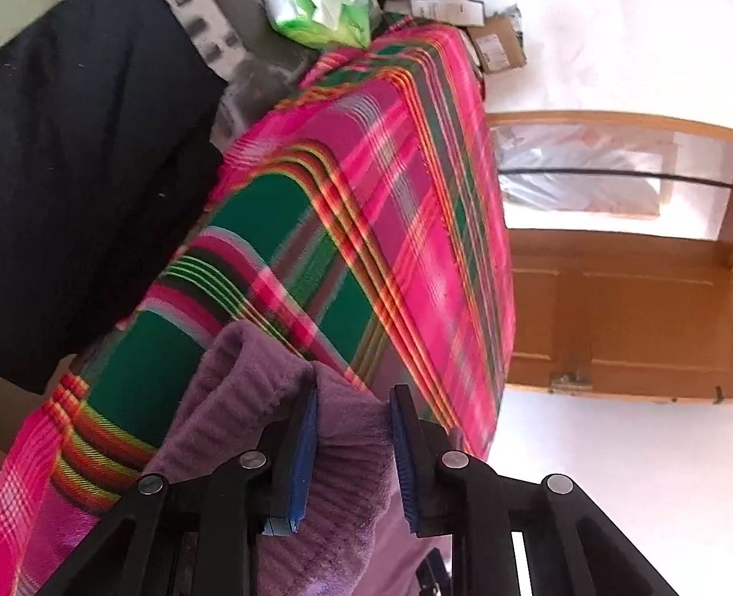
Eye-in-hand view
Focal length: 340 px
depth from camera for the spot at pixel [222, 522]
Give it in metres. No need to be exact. ~0.05 metres.
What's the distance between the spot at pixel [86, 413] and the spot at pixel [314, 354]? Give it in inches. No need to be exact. ~4 inches.
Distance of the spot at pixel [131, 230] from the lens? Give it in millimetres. ~159 millimetres.
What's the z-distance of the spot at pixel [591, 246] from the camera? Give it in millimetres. ~1591 millimetres.
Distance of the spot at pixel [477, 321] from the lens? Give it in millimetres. ~433 millimetres.
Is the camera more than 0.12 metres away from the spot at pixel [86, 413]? No.
